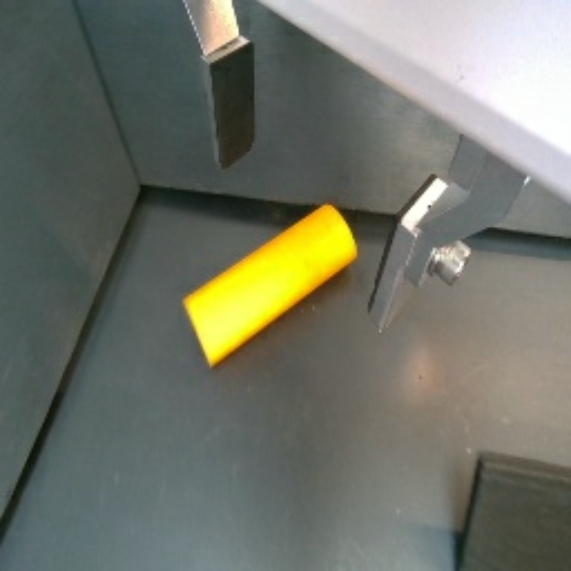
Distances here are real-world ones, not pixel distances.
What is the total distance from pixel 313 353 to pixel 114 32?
0.689ft

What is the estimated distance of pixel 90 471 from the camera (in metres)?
0.17

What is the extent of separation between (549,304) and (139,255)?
10.19 inches

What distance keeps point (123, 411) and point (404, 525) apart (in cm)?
14.8

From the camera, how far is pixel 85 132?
22.5 cm

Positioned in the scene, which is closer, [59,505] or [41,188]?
[59,505]

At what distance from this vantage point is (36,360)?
0.18m

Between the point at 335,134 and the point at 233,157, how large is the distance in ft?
0.28

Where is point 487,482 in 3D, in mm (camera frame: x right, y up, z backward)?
(82, -57, -135)

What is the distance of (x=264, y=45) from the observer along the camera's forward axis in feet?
0.74

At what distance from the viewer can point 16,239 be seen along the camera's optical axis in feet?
0.60

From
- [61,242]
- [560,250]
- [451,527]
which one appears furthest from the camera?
[560,250]

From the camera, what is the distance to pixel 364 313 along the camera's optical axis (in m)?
0.21

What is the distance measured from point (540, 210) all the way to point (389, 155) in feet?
0.32

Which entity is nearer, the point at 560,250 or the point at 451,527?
the point at 451,527

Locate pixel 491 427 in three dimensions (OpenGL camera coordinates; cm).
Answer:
(10.9, -5.4, -17.7)

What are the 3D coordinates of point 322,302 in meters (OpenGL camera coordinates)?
(0.026, -0.007, -0.213)

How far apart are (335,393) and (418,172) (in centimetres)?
11.9

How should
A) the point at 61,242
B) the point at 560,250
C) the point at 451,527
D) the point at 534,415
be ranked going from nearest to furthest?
the point at 451,527
the point at 534,415
the point at 61,242
the point at 560,250

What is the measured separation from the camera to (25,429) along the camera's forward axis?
17.1 centimetres

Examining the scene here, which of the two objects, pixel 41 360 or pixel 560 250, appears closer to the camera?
pixel 41 360

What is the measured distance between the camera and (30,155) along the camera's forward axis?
0.647 ft

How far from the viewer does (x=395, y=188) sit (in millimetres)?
224
